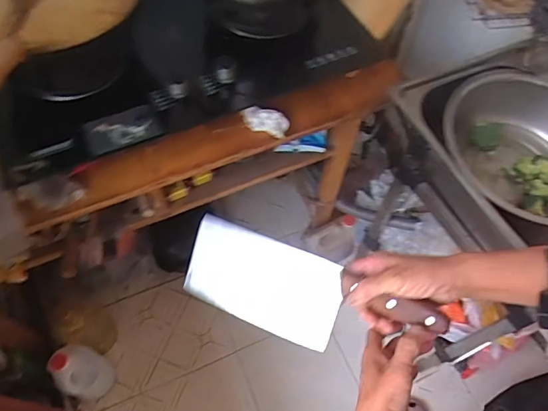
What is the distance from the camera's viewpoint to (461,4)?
2.758ft

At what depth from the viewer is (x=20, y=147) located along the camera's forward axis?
858 millimetres

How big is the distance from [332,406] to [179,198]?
0.751 m

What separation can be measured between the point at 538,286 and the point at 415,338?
133 mm

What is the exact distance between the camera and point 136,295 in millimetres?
1319

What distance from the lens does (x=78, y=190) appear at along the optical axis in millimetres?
750

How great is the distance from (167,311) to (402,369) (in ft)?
3.349

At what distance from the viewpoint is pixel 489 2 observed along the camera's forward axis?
2.523 feet

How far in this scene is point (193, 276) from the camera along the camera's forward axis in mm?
599

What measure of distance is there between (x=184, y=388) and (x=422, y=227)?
81.0cm

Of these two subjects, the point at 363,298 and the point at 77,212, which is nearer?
the point at 363,298

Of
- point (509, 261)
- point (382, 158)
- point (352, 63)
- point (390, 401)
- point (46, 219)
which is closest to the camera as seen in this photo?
point (390, 401)

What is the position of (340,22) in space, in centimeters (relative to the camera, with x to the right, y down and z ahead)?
(13.7, -37.7, 90.6)

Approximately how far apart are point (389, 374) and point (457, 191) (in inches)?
20.47

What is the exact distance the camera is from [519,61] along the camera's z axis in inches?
36.72

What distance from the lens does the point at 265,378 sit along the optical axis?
129.3 centimetres

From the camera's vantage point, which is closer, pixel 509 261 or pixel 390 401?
pixel 390 401

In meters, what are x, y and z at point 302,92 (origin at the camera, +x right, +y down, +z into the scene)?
(0.058, -0.230, 0.898)

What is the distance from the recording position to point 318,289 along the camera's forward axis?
0.525 metres

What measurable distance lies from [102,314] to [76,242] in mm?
438

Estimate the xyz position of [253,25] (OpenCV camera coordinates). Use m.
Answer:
(-0.040, -0.340, 0.833)

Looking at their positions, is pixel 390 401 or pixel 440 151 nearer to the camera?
pixel 390 401

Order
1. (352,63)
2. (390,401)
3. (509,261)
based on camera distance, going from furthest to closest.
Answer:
(352,63), (509,261), (390,401)
